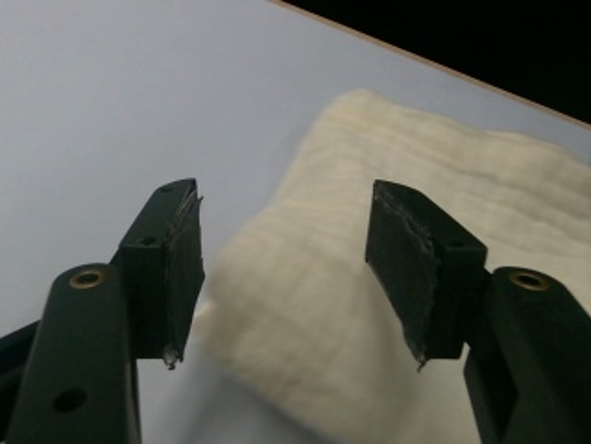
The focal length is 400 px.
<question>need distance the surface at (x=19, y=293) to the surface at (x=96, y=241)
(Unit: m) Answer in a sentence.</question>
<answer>The segment joining the surface at (x=19, y=293) and the surface at (x=96, y=241) has a length of 0.032 metres.</answer>
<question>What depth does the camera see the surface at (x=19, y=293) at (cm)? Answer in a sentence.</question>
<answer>The camera is separated from the surface at (x=19, y=293) by 13.5 centimetres.</answer>
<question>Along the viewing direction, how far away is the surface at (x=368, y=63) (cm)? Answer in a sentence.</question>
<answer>The camera sees the surface at (x=368, y=63) at a depth of 24.2 centimetres.</answer>
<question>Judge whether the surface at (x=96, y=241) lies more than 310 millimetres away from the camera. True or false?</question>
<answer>false</answer>
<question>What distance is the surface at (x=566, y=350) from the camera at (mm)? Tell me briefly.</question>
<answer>The depth of the surface at (x=566, y=350) is 59 millimetres.</answer>
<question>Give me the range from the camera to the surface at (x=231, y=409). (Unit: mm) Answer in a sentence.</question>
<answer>The distance from the camera to the surface at (x=231, y=409) is 125 millimetres.</answer>
